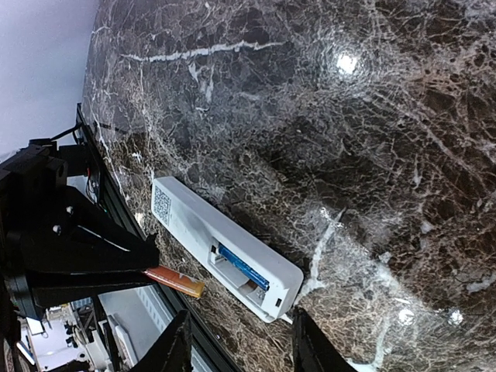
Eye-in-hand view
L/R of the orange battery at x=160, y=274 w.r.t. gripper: Left
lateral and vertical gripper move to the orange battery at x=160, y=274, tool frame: Left by 5cm; down by 2cm
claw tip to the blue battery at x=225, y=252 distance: 7cm
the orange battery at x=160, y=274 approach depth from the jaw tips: 5cm
